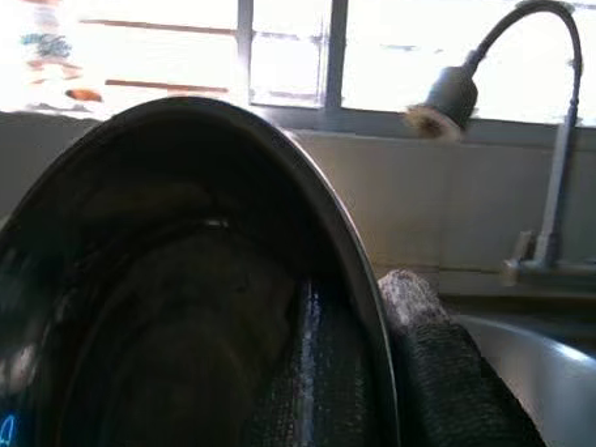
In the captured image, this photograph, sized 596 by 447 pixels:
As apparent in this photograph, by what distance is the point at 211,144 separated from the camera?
126mm

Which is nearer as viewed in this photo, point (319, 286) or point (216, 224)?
point (319, 286)

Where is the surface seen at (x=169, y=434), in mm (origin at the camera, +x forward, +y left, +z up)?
(150, 37, -60)

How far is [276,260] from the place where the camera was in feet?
0.437

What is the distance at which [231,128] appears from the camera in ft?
0.363

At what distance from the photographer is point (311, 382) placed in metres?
0.064

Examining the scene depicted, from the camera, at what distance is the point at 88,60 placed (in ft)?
2.306

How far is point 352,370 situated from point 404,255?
1.901 ft

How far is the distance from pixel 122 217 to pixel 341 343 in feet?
0.359

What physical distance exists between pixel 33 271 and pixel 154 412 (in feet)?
0.194

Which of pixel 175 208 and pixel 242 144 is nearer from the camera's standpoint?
pixel 242 144

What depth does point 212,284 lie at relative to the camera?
150 millimetres

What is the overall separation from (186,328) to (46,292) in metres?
0.051

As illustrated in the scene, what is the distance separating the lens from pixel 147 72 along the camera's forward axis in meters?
0.706

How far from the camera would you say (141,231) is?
0.162 metres

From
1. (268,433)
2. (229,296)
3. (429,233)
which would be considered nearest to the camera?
(268,433)

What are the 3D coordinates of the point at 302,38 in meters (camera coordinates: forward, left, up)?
(0.695, -0.006, 0.238)

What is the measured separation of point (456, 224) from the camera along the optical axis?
0.622 m

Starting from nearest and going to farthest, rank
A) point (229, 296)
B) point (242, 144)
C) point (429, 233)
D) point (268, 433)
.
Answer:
1. point (268, 433)
2. point (242, 144)
3. point (229, 296)
4. point (429, 233)

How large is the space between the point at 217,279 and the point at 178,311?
0.018 meters

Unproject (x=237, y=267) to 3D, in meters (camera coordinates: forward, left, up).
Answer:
(0.145, 0.016, -0.012)

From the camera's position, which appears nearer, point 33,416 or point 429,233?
point 33,416

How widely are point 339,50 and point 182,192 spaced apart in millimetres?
592
